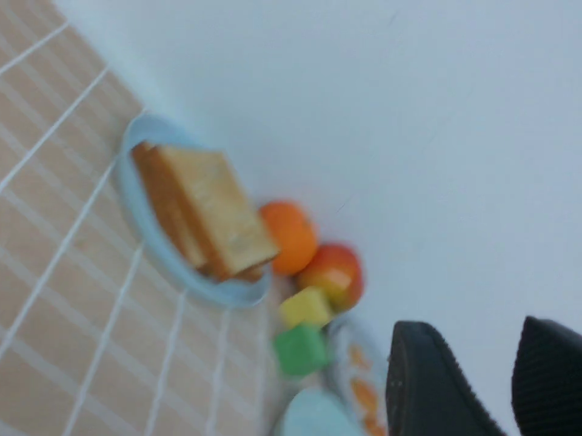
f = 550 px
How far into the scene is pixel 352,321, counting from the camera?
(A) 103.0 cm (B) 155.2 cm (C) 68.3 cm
C
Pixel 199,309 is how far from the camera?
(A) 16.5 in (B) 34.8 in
A
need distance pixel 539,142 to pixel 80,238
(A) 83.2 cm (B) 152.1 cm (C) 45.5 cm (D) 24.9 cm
C
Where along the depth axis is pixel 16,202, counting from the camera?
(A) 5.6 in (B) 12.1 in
B
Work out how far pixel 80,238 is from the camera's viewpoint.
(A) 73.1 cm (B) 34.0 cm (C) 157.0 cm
B
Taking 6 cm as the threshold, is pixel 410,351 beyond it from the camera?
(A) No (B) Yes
B
